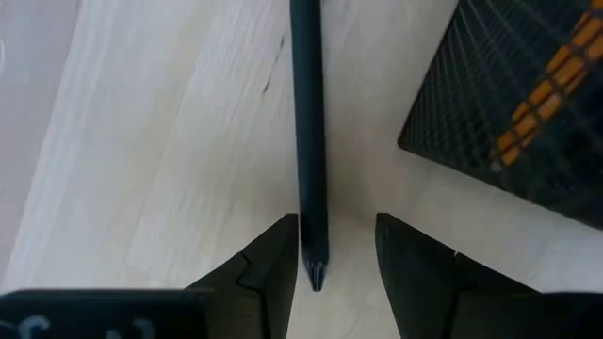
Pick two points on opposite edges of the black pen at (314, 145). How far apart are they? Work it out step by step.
True span ≈ 1.0 cm
Endpoints: (296, 146), (325, 145)
Span in the image = √((325 − 296)² + (146 − 145)²) = 29 px
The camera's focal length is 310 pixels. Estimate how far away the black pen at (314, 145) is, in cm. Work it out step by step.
Depth = focal length × true span / span in the image = 310 × 1.0 / 29 = 10.7 cm
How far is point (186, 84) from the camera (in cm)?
10.9
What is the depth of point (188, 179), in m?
0.114
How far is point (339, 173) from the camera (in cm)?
10.8
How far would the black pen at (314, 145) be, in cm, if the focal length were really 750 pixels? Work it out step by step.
Depth = focal length × true span / span in the image = 750 × 1.0 / 29 = 25.9 cm
